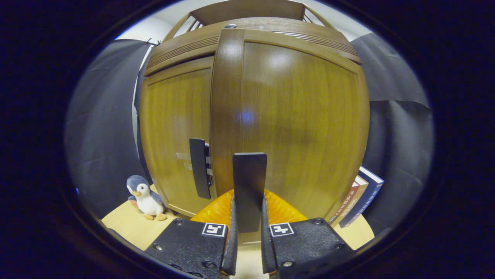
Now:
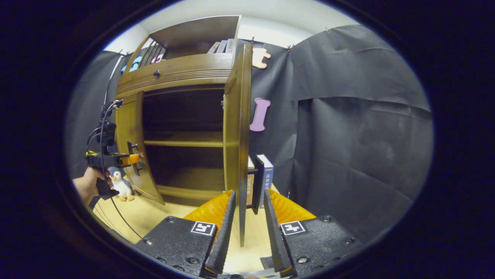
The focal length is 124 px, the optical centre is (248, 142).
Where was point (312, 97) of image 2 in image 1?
[387, 98]
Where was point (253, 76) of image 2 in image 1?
hidden
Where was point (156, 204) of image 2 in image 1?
hidden
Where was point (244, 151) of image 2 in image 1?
moved
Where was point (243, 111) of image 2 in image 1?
moved
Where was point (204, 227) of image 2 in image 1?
on the gripper
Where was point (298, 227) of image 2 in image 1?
on the gripper
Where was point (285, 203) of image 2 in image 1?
on the gripper
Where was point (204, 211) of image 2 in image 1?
on the gripper
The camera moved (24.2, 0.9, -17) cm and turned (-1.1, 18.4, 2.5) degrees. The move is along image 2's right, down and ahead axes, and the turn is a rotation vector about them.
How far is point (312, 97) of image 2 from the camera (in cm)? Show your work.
In image 1: (387, 98)
Lens distortion: too large to triangulate
Estimated depth ≈ 72.6 cm
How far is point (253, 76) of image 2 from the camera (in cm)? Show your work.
In image 1: hidden, so can't triangulate
Estimated depth ≈ 95.1 cm
